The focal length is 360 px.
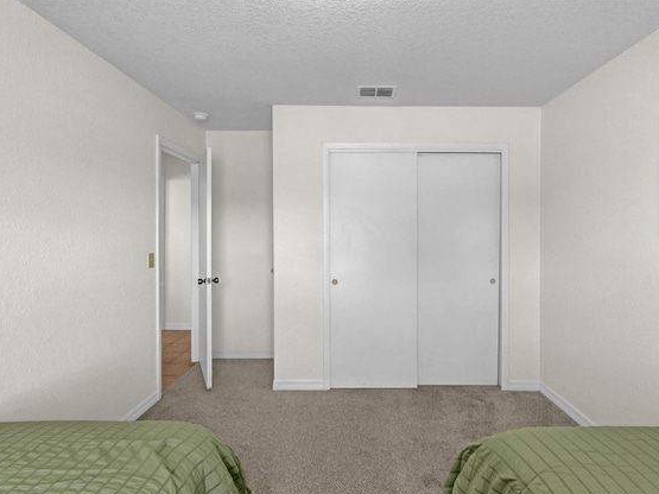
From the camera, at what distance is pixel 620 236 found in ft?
6.96

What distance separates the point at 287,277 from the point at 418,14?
7.03ft

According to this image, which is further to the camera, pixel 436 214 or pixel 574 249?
pixel 436 214

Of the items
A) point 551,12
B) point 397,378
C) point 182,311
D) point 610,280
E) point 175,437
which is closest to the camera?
point 175,437

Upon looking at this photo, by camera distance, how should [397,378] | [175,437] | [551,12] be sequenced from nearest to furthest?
1. [175,437]
2. [551,12]
3. [397,378]

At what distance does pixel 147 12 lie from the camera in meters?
1.85

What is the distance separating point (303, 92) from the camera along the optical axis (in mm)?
2818

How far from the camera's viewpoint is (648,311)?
1.92 metres

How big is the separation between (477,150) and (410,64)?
113 cm

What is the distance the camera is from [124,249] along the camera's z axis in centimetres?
260

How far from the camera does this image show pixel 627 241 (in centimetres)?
207

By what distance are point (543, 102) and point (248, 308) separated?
11.3 ft

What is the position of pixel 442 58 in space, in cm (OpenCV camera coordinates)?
(71, -117, 225)

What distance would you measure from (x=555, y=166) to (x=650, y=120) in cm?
92

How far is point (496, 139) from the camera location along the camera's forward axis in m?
3.09

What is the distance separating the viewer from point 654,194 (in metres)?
1.89

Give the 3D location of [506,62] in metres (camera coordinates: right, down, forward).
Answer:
(1.13, -1.18, 2.28)

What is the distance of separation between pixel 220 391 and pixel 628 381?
294 centimetres

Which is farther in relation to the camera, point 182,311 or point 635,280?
point 182,311

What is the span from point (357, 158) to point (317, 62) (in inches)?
38.6

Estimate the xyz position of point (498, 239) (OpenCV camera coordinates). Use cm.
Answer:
(149, -7, 315)

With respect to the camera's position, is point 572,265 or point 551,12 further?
point 572,265

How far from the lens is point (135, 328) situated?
8.94 ft
